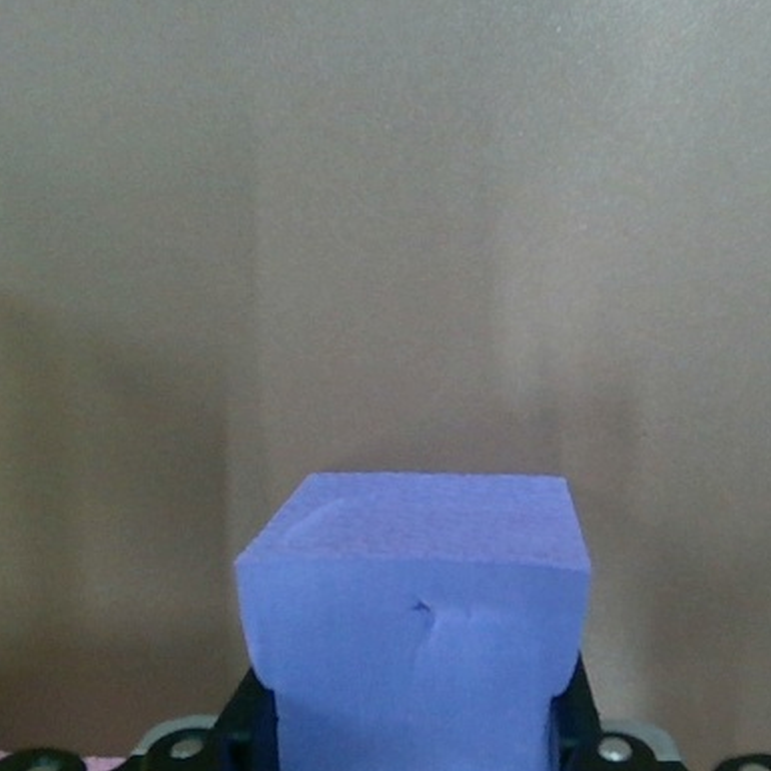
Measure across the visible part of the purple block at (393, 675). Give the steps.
Real size ≈ 5.2 cm
Opposite edges: (259, 673), (567, 679)
Apparent size = sqrt((567 - 259)^2 + (679 - 673)^2) = 308 px
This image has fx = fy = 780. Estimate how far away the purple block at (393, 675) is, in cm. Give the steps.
Depth = focal length * real size / apparent size = 780 * 5.2 / 308 = 13.2 cm
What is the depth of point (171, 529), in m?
0.189
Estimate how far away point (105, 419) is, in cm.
18.5
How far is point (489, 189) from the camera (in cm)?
17.5
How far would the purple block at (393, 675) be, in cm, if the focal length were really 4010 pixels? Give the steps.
Depth = focal length * real size / apparent size = 4010 * 5.2 / 308 = 67.7 cm
